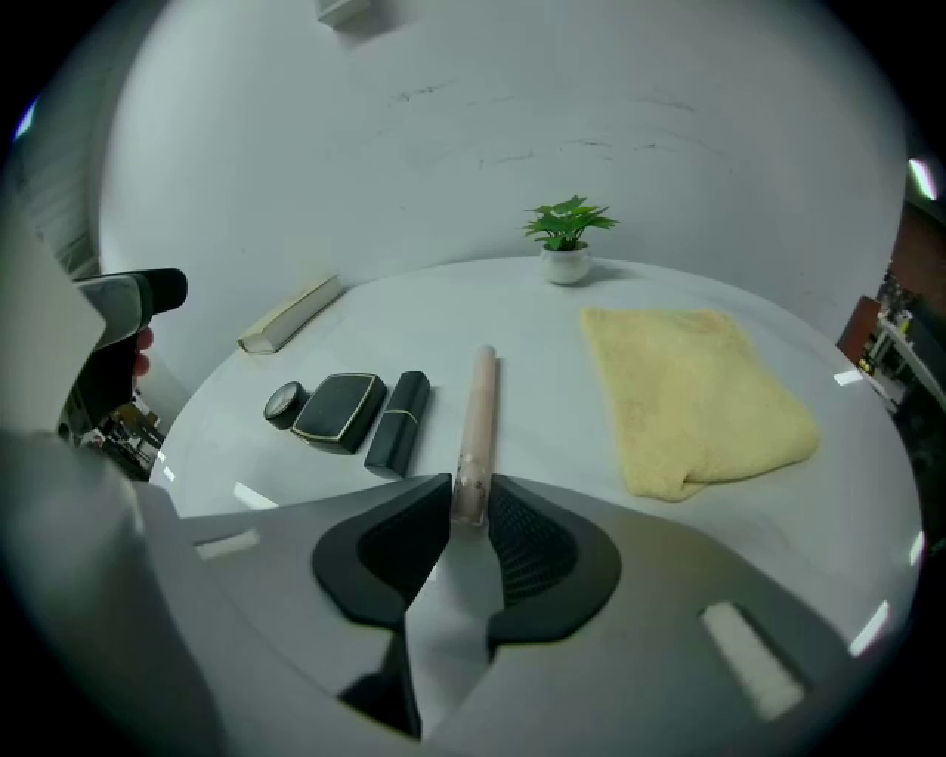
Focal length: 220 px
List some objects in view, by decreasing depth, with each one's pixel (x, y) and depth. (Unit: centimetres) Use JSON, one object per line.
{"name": "cream book", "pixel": [277, 327], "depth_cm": 31.5}
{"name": "potted green plant", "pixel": [565, 259], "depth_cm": 22.1}
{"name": "black compact case", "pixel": [340, 413], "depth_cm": 14.6}
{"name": "black compact case", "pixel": [390, 451], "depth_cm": 12.0}

